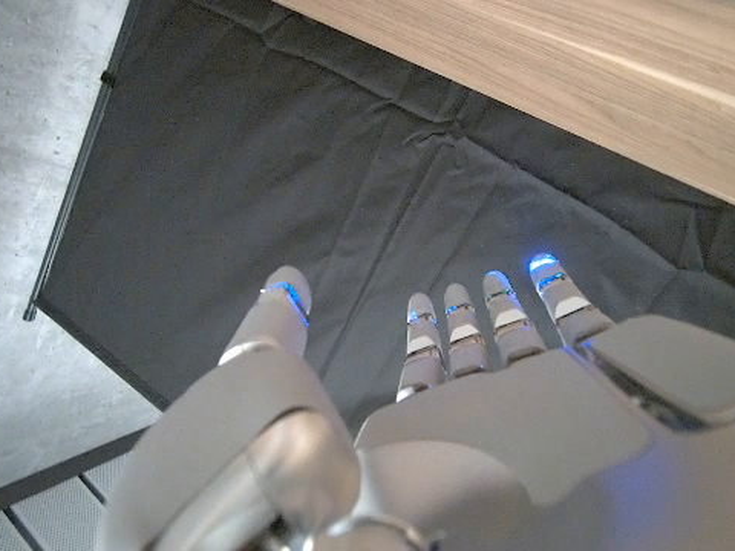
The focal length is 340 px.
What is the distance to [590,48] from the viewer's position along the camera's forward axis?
31.0cm

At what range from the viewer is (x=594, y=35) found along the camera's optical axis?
295 mm

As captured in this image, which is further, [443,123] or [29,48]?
[29,48]

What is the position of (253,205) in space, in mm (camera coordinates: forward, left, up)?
(715, 226, 127)

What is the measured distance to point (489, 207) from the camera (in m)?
0.56

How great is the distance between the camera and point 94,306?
889mm

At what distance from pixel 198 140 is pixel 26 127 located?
16.38 inches

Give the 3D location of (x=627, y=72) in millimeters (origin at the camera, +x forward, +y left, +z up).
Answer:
(308, -246, 176)

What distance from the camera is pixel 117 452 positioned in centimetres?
146.6

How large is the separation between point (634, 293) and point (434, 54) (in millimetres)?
446

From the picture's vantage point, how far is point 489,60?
1.397ft

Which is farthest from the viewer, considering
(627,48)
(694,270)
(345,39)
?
(345,39)

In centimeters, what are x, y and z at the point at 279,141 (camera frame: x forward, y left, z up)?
(68.8, 16.7, 23.7)

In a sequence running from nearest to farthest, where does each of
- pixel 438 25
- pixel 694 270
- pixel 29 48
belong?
pixel 438 25 → pixel 694 270 → pixel 29 48

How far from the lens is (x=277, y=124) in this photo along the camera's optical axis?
0.69m

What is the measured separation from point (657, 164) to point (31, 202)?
50.71 inches

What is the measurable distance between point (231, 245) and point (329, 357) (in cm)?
29.9

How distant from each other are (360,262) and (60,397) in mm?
1241

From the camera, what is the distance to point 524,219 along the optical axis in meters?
0.54

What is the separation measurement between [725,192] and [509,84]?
11.41 inches

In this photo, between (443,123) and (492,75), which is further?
(443,123)

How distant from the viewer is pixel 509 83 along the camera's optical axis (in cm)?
44.5
